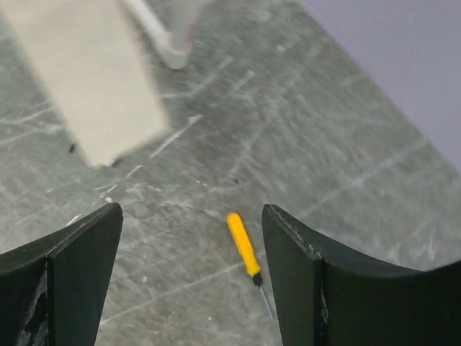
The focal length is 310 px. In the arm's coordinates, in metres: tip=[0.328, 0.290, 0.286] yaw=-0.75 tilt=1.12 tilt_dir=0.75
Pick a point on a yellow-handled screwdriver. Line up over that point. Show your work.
Yellow-handled screwdriver: pixel (233, 219)
Going straight down, the gripper lands at: (169, 234)
Error right in the image ~ 0.085 m
Error up in the image ~ 0.020 m
Image right, in the arm's axes = (cos(yaw), sin(yaw)) = (cos(-0.75), sin(-0.75)) = (0.732, -0.682)
Image up, in the arm's axes = (-sin(yaw), cos(yaw)) = (0.682, 0.732)
Move = error right * image right + error up * image up = 0.085 * (0.732, -0.682) + 0.020 * (0.682, 0.732) = (0.076, -0.043) m
Target = tip + move = (0.328, 0.290) + (0.076, -0.043) = (0.404, 0.247) m
Length of the move = sqrt(0.076**2 + (-0.043)**2) = 0.087 m
Already lined up (within 0.02 m)? 0.087 >= 0.02, so no
